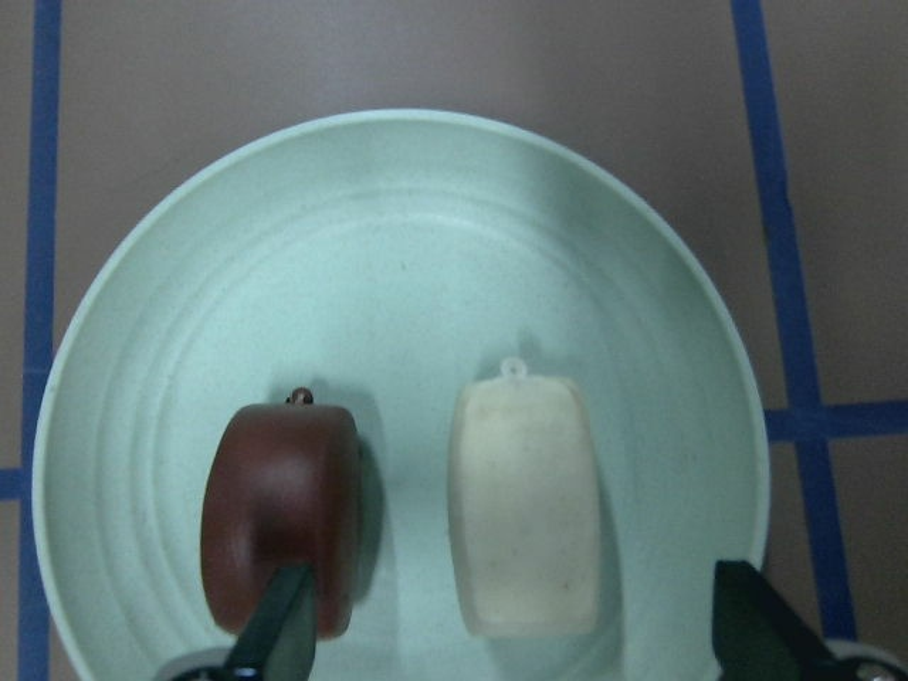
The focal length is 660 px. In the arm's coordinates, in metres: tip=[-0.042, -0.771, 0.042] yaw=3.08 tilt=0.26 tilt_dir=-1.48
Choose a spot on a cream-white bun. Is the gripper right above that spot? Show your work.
Cream-white bun: pixel (525, 502)
Where the gripper would land: (508, 578)
Error right in the image ≈ 0.004 m
Error up in the image ≈ 0.018 m
Image right, in the arm's axes = (cos(yaw), sin(yaw)) = (cos(3.08), sin(3.08)) = (-0.998, 0.062)
Image up, in the arm's axes = (-sin(yaw), cos(yaw)) = (-0.062, -0.998)
Move = error right · image right + error up · image up = 0.004 · (-0.998, 0.062) + 0.018 · (-0.062, -0.998) = (-0.005, -0.018) m
New position = tip + move = (-0.042, -0.771) + (-0.005, -0.018) = (-0.047, -0.789) m
Distance to move = √((-0.005)² + (-0.018)²) = 0.019 m
Lined up (within 0.02 m)? 0.019 < 0.02, so yes
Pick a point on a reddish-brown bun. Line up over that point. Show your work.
Reddish-brown bun: pixel (285, 512)
Where the gripper would land: (508, 578)
Error right in the image ≈ -0.055 m
Error up in the image ≈ 0.016 m
Image right, in the arm's axes = (cos(yaw), sin(yaw)) = (cos(3.08), sin(3.08)) = (-0.998, 0.062)
Image up, in the arm's axes = (-sin(yaw), cos(yaw)) = (-0.062, -0.998)
Move = error right · image right + error up · image up = -0.055 · (-0.998, 0.062) + 0.016 · (-0.062, -0.998) = (0.054, -0.019) m
New position = tip + move = (-0.042, -0.771) + (0.054, -0.019) = (0.012, -0.790) m
Distance to move = √(0.054² + (-0.019)²) = 0.057 m
Lined up before moving (within 0.02 m)? 0.057 ≥ 0.02, so no
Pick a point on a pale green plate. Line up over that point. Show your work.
Pale green plate: pixel (399, 241)
Where the gripper would land: (508, 578)
Error right in the image ≈ -0.032 m
Error up in the image ≈ 0.095 m
Image right, in the arm's axes = (cos(yaw), sin(yaw)) = (cos(3.08), sin(3.08)) = (-0.998, 0.062)
Image up, in the arm's axes = (-sin(yaw), cos(yaw)) = (-0.062, -0.998)
Move = error right · image right + error up · image up = -0.032 · (-0.998, 0.062) + 0.095 · (-0.062, -0.998) = (0.026, -0.097) m
New position = tip + move = (-0.042, -0.771) + (0.026, -0.097) = (-0.016, -0.868) m
Distance to move = √(0.026² + (-0.097)²) = 0.100 m
Lined up before moving (within 0.02 m)? 0.100 ≥ 0.02, so no
